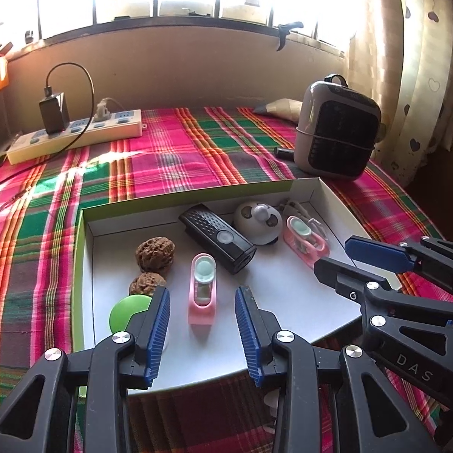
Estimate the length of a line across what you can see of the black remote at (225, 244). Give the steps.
Actual size: about 6.6 cm
Opposite edges: (187, 210), (247, 263)
Apparent size = sqrt((247 - 187)^2 + (263 - 210)^2) = 80 px
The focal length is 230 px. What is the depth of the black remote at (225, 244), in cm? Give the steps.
Depth = focal length * actual size / apparent size = 230 * 6.6 / 80 = 19.0 cm
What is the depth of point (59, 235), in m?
0.20
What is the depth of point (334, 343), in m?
0.14
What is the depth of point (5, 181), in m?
0.27
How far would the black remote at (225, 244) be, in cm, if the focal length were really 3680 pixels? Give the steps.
Depth = focal length * actual size / apparent size = 3680 * 6.6 / 80 = 303.6 cm
